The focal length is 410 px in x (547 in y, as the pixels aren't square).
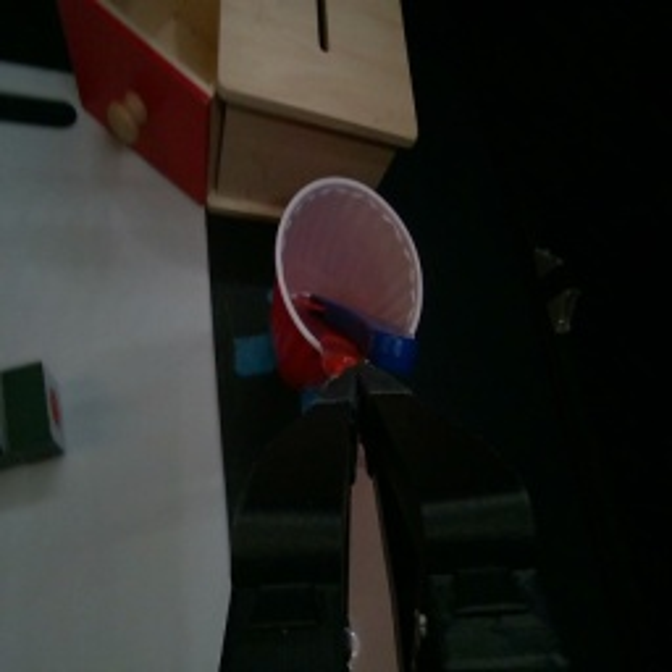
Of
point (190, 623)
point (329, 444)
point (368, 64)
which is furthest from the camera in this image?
point (368, 64)

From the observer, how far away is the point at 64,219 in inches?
11.48

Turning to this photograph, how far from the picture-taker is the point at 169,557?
26.0cm

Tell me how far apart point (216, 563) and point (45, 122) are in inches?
10.74

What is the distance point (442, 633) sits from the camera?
0.07 meters

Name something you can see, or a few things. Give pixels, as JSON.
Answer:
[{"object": "blue handle", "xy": [363, 334]}]

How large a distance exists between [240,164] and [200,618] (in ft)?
0.76

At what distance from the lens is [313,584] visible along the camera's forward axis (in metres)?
0.07

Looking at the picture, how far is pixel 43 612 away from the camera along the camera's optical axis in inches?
9.06

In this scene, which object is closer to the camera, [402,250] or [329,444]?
[329,444]

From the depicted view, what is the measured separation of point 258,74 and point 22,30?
0.21 m

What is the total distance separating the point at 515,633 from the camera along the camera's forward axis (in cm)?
6.4

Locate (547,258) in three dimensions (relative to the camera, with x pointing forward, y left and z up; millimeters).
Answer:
(448, -229, 62)

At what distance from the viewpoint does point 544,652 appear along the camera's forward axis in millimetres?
63

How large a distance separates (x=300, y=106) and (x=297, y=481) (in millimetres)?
227

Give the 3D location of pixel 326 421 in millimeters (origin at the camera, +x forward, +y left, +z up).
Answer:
(100, 3, -16)

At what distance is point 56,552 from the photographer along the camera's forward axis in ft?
0.79

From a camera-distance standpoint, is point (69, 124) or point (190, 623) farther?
point (69, 124)
